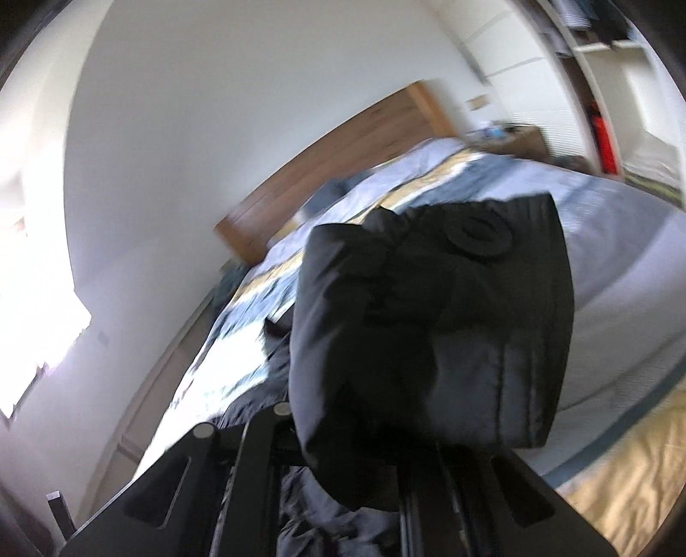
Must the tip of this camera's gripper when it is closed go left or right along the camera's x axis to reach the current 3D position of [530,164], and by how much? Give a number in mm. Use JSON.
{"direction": "right", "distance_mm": 611}

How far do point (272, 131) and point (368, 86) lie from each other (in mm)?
731

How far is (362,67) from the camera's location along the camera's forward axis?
4.223 feet

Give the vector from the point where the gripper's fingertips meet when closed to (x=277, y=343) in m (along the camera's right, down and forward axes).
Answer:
(-0.140, 0.086, 0.437)

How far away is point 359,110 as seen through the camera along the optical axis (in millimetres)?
1452

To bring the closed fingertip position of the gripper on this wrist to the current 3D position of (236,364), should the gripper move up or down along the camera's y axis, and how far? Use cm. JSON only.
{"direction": "down", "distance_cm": 22.3}

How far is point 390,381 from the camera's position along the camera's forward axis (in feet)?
0.205

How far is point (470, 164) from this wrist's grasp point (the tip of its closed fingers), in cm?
111.8

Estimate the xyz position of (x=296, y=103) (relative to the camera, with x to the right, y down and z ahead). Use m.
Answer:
(-0.294, -1.255, 1.440)

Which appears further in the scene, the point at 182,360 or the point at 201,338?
the point at 201,338

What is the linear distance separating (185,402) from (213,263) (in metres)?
1.517

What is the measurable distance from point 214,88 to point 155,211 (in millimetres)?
1077

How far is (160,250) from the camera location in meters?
1.799

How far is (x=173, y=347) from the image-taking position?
1.563m

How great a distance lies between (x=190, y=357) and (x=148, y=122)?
1908 millimetres

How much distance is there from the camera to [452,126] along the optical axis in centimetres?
140.9

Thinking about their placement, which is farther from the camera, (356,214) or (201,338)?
(201,338)

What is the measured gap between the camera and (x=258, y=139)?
5.183 ft

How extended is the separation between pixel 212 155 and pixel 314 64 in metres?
0.999

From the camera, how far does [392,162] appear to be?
4.736 ft

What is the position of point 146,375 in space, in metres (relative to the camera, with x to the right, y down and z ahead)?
(-1.234, 0.554, 1.280)

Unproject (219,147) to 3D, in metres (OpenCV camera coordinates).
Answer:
(-0.890, -1.047, 1.597)

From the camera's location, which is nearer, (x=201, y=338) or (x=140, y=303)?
(x=140, y=303)

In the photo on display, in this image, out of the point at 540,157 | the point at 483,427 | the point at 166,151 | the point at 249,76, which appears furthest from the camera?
the point at 166,151

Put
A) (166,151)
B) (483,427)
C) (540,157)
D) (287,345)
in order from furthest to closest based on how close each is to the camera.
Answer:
(166,151) → (540,157) → (287,345) → (483,427)

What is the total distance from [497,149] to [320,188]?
1196 mm

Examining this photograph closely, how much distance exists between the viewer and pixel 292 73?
1322mm
